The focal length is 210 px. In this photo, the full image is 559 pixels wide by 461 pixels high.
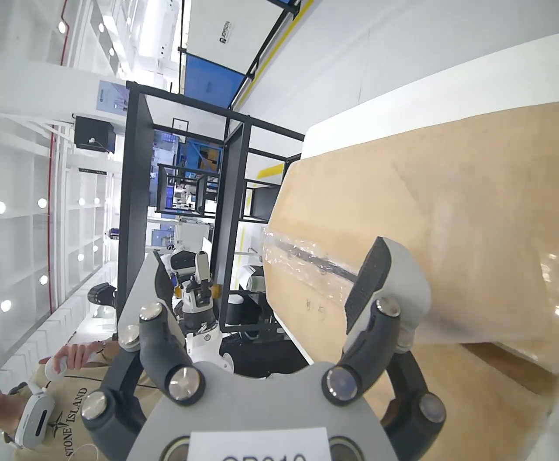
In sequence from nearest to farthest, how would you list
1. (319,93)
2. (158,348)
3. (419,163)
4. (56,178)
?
1. (158,348)
2. (419,163)
3. (319,93)
4. (56,178)

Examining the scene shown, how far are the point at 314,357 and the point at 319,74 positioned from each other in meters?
1.939

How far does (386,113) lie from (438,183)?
31.5 centimetres

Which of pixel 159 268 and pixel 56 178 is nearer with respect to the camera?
pixel 159 268

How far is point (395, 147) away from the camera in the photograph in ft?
0.564

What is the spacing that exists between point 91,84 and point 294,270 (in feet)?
13.446

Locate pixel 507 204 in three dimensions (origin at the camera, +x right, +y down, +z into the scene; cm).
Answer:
(11.9, -1.2, 10.0)

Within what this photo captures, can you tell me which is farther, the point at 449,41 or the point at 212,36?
the point at 212,36

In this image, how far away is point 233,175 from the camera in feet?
2.781

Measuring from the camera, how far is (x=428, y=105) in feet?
0.998

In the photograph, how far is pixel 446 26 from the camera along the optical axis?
79.8cm

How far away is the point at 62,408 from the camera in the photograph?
1.973ft

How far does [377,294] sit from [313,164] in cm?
22.9

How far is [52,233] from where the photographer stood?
3734mm

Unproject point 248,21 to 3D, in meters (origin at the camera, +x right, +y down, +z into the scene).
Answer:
(-0.290, -2.228, 2.144)

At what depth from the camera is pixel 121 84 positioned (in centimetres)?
285.6

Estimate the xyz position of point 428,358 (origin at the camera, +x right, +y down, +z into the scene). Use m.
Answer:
(0.097, 0.083, 0.129)

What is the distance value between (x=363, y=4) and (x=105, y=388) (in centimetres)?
198.7

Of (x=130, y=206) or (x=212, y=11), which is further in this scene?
(x=212, y=11)

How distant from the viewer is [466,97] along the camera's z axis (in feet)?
0.844

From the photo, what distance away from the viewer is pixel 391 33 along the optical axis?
104.6cm

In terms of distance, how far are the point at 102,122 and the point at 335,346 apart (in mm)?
4039

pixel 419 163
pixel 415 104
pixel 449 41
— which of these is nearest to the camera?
pixel 419 163
